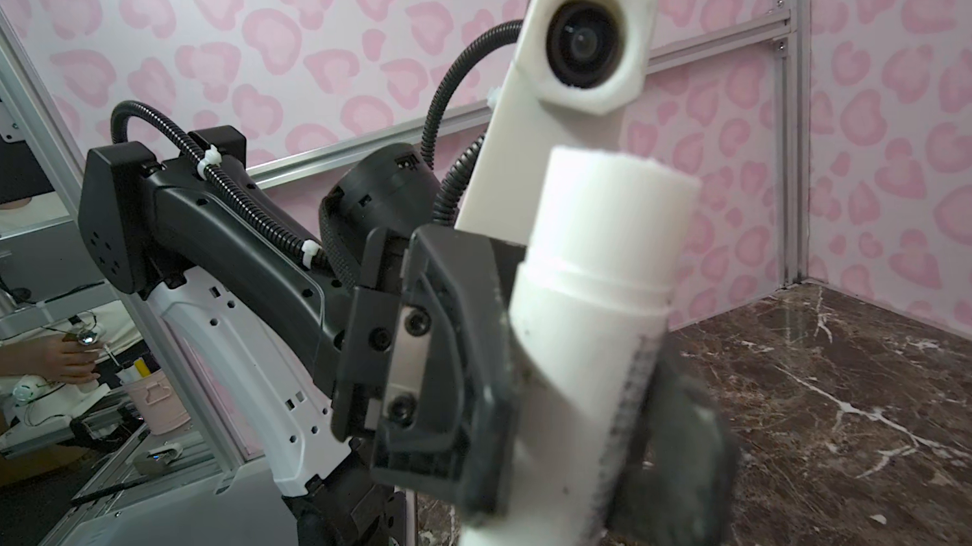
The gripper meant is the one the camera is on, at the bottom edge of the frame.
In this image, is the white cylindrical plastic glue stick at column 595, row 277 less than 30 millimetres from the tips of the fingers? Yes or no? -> No.
